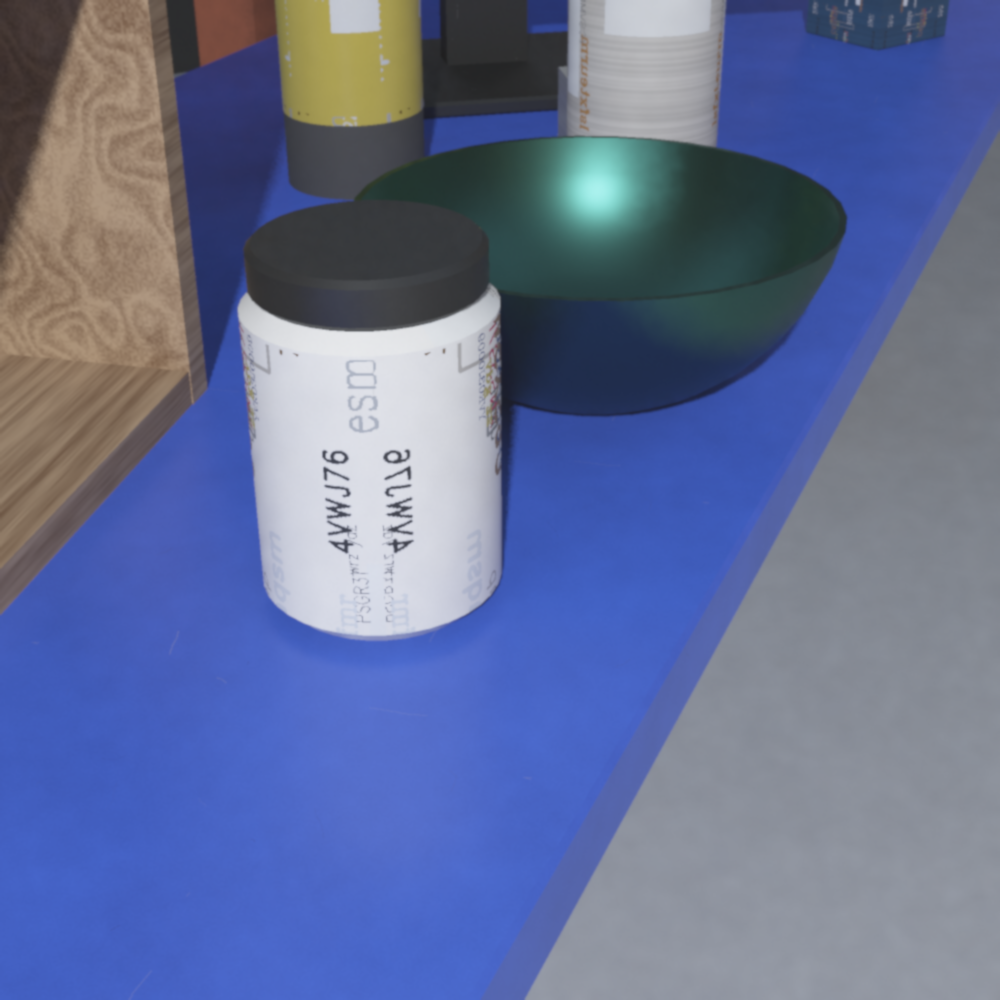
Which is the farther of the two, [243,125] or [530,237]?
[243,125]

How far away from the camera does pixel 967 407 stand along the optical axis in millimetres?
2387

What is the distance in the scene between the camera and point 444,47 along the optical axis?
1052mm

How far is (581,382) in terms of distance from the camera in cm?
56.5

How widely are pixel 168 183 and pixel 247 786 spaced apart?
256mm

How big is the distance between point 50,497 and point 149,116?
145 mm

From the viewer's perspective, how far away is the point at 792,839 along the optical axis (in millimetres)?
1550

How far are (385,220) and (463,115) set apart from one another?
1.763 feet

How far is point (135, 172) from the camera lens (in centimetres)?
58.0

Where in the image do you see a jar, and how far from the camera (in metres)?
[374,415], 0.435 metres

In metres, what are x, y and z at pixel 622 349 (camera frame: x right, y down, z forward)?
(0.043, -0.053, 0.548)

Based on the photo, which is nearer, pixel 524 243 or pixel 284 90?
pixel 524 243

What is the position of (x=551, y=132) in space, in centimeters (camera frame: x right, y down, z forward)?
(3.1, -22.2, 94.7)

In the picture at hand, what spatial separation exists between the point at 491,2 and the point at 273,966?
0.802m

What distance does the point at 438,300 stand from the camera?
429 mm

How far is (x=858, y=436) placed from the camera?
2.306m

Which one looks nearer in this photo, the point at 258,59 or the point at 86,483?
the point at 86,483

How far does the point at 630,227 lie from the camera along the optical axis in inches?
27.57
